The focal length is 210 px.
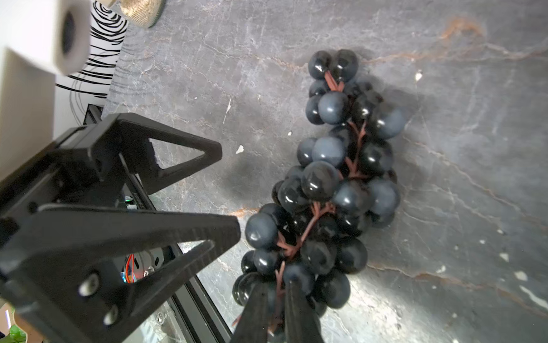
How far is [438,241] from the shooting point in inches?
4.60

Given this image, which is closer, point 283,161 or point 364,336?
point 364,336

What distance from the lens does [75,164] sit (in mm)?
118

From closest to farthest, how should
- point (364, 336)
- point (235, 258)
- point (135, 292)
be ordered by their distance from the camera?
point (135, 292) → point (364, 336) → point (235, 258)

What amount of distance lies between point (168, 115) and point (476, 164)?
309 millimetres

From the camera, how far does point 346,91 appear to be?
0.13 m

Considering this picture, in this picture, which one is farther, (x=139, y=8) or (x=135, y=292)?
(x=139, y=8)

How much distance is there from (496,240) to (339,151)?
0.09 m

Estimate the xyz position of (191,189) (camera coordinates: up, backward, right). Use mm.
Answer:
(-19, -243, -96)

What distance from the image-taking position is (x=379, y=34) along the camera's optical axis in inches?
5.62

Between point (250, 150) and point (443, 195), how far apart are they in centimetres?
14.5

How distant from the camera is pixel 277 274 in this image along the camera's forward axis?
0.11 m

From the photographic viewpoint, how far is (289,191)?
0.11m

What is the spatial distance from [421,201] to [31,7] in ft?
0.64

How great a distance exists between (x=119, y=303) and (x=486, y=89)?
0.21 meters

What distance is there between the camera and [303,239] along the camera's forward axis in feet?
0.38

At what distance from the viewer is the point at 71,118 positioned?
0.45m

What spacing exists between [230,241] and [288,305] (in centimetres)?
4.7

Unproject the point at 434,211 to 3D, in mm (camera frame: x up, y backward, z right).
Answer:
(-22, -119, 92)

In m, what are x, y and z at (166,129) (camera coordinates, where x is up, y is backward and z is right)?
(0.032, -0.168, -0.086)

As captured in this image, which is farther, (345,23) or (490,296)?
(345,23)

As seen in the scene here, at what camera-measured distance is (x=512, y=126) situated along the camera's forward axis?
4.12 inches

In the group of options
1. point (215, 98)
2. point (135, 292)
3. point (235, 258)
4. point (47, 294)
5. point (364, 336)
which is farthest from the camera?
point (215, 98)
